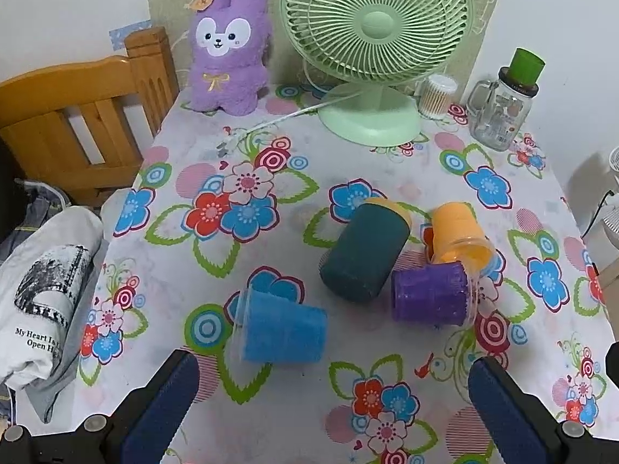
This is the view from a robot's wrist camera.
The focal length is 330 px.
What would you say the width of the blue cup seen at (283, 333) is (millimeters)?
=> 80 mm
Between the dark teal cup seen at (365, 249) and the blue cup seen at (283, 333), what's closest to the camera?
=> The blue cup
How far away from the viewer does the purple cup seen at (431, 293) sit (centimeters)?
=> 31 cm
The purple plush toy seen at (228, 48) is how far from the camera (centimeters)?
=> 41 cm
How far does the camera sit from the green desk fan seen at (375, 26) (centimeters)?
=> 29 cm
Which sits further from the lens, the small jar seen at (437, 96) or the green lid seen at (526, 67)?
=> The small jar
